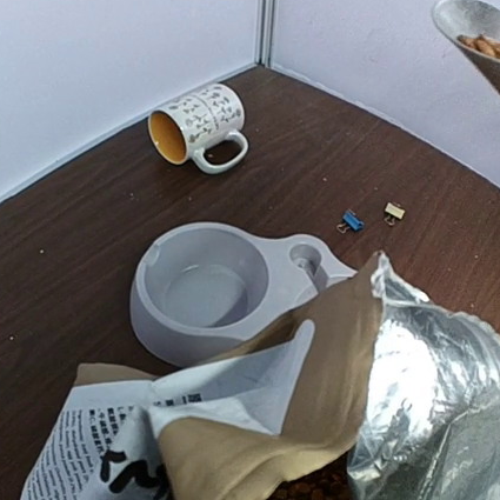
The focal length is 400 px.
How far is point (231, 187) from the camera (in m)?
0.532
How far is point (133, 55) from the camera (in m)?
0.581
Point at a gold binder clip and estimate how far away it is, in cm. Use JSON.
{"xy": [395, 212], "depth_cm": 49.7}
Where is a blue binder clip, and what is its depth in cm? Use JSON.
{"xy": [351, 221], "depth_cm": 48.6}
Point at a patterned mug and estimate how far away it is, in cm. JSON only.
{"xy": [195, 124], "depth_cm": 50.4}
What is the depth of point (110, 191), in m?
0.534
